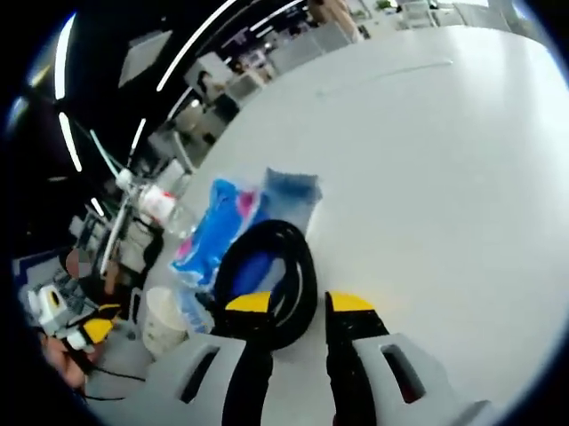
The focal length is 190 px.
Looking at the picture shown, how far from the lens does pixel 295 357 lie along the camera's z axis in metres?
0.104

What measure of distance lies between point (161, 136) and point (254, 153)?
464.4 cm

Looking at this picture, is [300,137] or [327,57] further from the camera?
[327,57]

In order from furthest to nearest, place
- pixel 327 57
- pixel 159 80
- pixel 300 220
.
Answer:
pixel 159 80, pixel 327 57, pixel 300 220

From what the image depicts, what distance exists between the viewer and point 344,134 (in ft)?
0.710

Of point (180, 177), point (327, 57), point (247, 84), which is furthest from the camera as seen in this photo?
point (247, 84)

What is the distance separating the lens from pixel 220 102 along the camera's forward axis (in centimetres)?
298.5

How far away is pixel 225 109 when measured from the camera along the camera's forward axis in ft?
10.201

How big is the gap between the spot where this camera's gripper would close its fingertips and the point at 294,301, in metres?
0.017

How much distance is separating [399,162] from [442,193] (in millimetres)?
51

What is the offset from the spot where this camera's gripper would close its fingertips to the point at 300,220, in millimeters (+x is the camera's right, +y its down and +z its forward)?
(-6, -45, 29)

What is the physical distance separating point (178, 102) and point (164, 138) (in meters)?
0.908

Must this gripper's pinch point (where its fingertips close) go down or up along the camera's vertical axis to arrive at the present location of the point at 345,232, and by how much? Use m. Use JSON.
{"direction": "up", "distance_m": 0.037}

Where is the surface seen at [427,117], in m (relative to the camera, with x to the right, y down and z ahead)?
(0.148, -0.101, 0.152)

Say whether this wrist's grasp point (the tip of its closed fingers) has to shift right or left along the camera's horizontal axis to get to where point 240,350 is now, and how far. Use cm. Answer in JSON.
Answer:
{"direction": "left", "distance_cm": 2.9}

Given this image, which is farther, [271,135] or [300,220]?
[271,135]

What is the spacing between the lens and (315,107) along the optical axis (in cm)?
31.1

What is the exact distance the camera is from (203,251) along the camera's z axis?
7.32 inches

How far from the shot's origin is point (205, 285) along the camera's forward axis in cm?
17.0

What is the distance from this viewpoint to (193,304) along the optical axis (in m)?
0.174

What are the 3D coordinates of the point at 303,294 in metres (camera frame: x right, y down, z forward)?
(0.007, 0.056, 0.115)

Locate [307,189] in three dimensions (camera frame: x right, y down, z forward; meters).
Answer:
(0.011, -0.016, 0.158)

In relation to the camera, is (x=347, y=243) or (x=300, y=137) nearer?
(x=347, y=243)

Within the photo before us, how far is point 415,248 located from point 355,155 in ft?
0.382

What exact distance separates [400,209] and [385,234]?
23mm

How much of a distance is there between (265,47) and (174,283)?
3.906 meters

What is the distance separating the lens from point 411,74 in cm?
21.3
